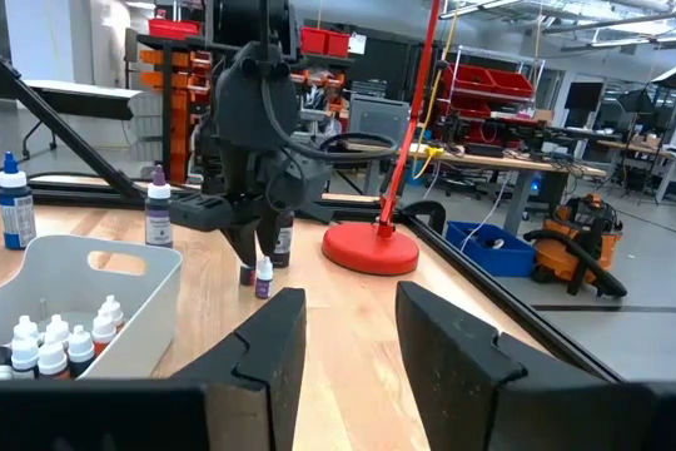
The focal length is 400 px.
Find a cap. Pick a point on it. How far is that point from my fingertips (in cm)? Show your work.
Where the fingertips would meet: pixel (351, 298), depth ≈ 10.9 cm
Cap: pixel (80, 343), depth ≈ 29.2 cm
Forward = object depth − fingertip depth = 29.2 − 10.9 = 18.3 cm
Right of the fingertips ≈ -17.9 cm
Down from the fingertips ≈ 6.5 cm
Distance = √(forward² + right² + down²) = √(18.3² + (-17.9)² + 6.5²) = 26.4 cm
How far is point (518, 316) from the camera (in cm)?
48.2
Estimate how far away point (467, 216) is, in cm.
369.1
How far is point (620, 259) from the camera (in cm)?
339.1
